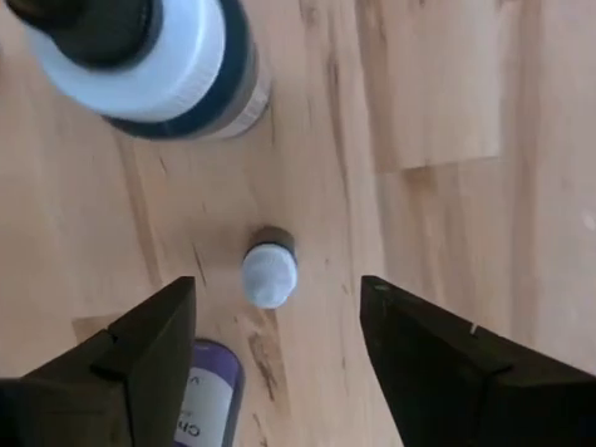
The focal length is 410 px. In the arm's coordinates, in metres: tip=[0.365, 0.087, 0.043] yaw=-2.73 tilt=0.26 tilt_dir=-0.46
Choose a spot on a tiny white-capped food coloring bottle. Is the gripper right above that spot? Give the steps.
Tiny white-capped food coloring bottle: at (269, 271)
Where the gripper would land: (286, 278)
Offset right in the picture ~ -0.005 m
Offset up in the picture ~ 0.002 m
Picture right, in the arm's axes = (cos(yaw), sin(yaw)) = (cos(-2.73), sin(-2.73)) = (-0.916, -0.400)
Picture up, in the arm's axes = (-sin(yaw), cos(yaw)) = (0.400, -0.916)
Move = offset right * picture right + offset up * picture up = -0.005 * (-0.916, -0.400) + 0.002 * (0.400, -0.916) = (0.005, 0.000) m
Target = tip + move = (0.365, 0.087) + (0.005, 0.000) = (0.370, 0.087) m
Length of the move = sqrt(0.005**2 + 0.000**2) = 0.005 m
Lined up (within 0.02 m)? 0.005 < 0.02, so yes
